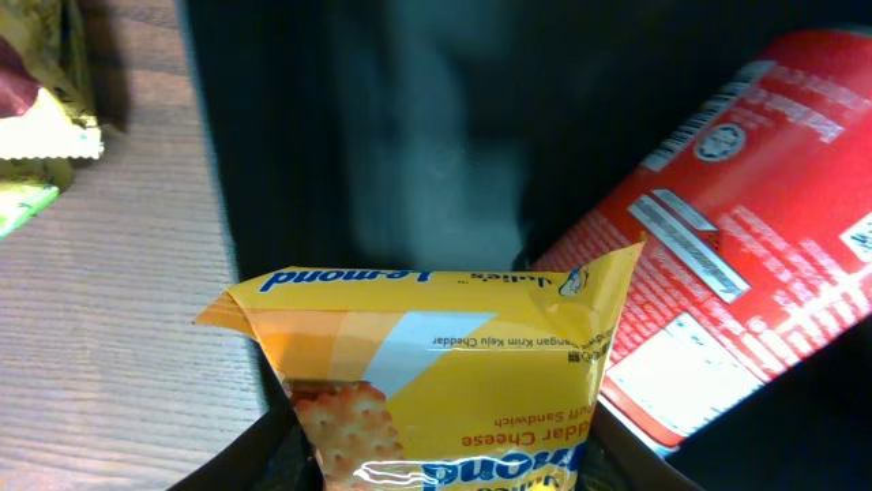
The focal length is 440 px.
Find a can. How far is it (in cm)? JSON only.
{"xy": [745, 197], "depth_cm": 9.8}
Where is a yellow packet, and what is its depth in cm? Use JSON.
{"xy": [440, 366], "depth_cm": 6.7}
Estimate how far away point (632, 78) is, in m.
0.147
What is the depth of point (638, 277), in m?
0.107
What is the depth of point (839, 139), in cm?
9.0
